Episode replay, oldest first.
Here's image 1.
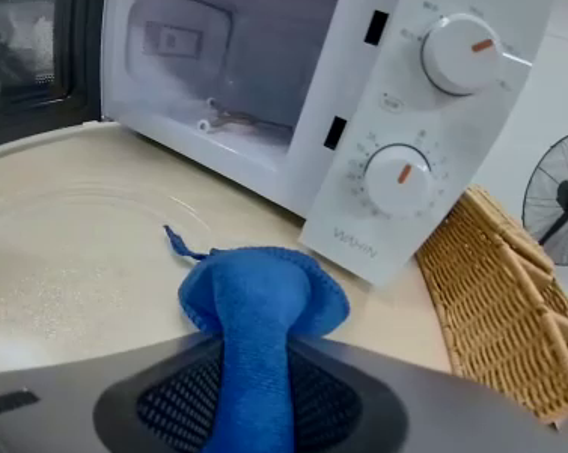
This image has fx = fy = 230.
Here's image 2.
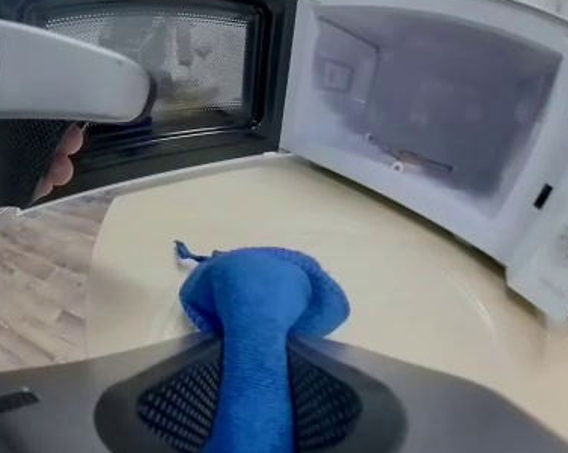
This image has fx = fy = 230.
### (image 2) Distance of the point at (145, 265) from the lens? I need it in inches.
6.0 inches

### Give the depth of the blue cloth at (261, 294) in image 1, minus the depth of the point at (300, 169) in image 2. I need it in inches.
-9.3 inches

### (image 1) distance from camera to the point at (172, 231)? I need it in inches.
6.6 inches

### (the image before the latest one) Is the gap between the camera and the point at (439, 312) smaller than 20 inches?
yes

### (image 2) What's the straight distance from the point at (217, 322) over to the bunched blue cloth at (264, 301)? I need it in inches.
1.1 inches

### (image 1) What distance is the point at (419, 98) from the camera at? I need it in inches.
4.2 inches

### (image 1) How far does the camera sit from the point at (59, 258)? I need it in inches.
4.4 inches

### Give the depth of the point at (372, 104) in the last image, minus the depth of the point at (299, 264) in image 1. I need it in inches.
13.2 inches

